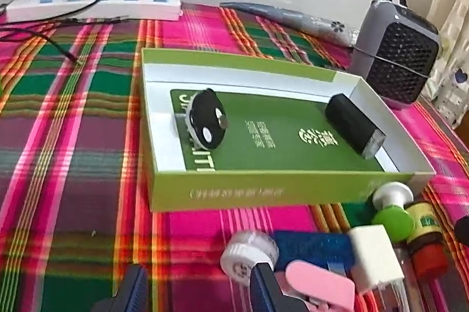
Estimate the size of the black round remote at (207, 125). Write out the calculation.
True size ≈ 4.2 cm
Edges: (196, 92), (215, 148)
Size in pixels = √((215 - 196)² + (148 - 92)²) = 59 px
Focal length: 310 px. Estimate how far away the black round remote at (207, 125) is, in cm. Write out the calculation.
Depth = focal length × true size / size in pixels = 310 × 4.2 / 59 = 22.1 cm
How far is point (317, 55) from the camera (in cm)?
40.9
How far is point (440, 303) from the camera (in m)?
0.172
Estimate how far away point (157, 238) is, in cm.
17.4
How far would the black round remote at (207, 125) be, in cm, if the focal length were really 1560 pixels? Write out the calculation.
Depth = focal length × true size / size in pixels = 1560 × 4.2 / 59 = 111.1 cm
